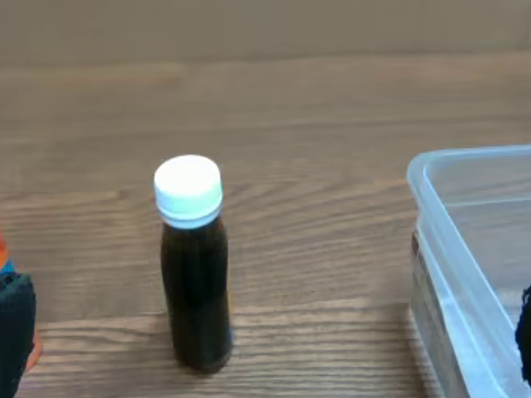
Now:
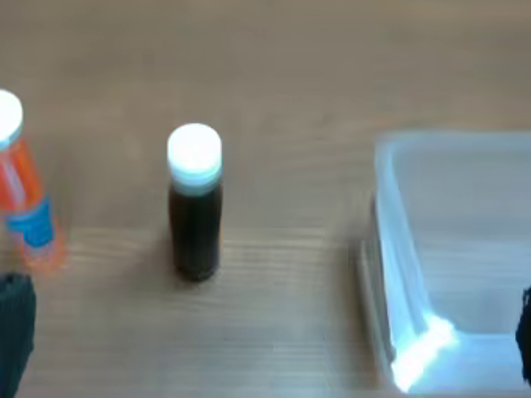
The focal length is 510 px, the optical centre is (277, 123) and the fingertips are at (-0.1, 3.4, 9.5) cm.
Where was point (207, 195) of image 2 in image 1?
[205, 226]
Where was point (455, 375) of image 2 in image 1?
out of view
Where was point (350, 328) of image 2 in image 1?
out of view
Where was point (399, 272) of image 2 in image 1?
[464, 304]
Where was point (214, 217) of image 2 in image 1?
[217, 264]
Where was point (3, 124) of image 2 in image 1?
out of view
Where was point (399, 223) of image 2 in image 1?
[450, 241]
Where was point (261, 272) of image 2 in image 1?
[287, 357]
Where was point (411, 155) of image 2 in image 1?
[450, 167]
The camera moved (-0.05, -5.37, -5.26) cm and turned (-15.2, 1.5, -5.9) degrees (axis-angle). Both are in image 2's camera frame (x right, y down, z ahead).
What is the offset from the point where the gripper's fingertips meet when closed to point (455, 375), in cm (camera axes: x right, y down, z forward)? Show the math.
Same point in image 1: out of view, so can't triangulate
Estimated depth ≈ 26.9 cm
Right of the camera ≈ 9.5 cm
Down from the camera ≈ 13.5 cm
From the fingertips = (right, down, depth) - fingertips = (9.5, 13.5, 26.9) - (-0.1, 3.4, 9.5) = (9.6, 10.1, 17.4) cm
Between the fingers? no
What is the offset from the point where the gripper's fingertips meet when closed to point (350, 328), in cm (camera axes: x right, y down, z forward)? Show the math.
Same point in image 1: out of view, so can't triangulate
Estimated depth ≈ 32.9 cm
Right of the camera = (x - centre x) × depth / focal length = (350 - 277) × 32.9 / 510 = 4.7 cm
Down from the camera = (y - centre y) × depth / focal length = (328 - 123) × 32.9 / 510 = 13.2 cm
From the fingertips = (right, down, depth) - fingertips = (4.7, 13.2, 32.9) - (-0.1, 3.4, 9.5) = (4.8, 9.8, 23.4) cm
Between the fingers? no
